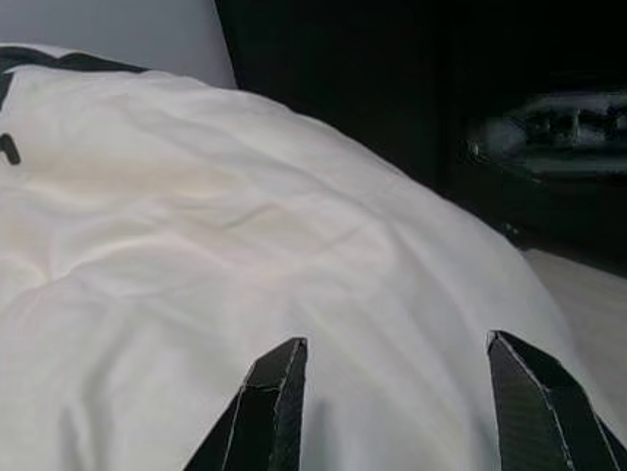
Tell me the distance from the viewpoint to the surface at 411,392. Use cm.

15.6cm

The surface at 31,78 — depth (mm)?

354mm

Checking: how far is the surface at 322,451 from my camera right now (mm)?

144mm

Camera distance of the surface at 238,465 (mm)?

75mm

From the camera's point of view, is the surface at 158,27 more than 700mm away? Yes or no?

Yes

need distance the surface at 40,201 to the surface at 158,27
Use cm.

78.1cm

